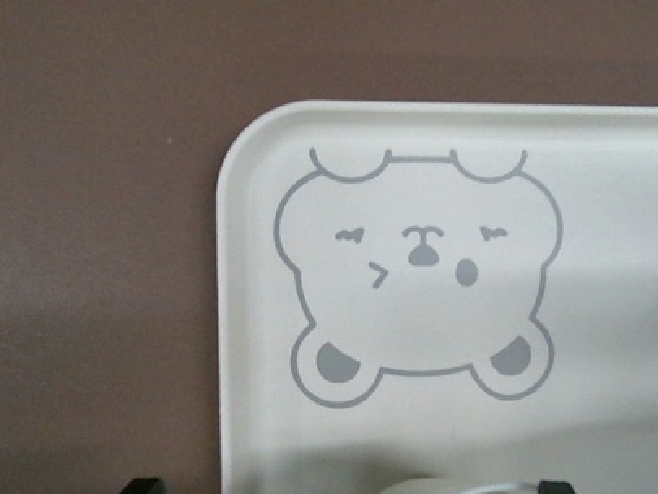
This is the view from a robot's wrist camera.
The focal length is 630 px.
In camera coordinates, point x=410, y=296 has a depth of 22.1 centimetres.
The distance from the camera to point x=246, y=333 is 21.7 centimetres.
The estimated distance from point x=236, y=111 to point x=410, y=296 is 8.9 centimetres.
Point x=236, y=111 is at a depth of 22.8 centimetres.
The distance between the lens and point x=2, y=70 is 22.7 centimetres.
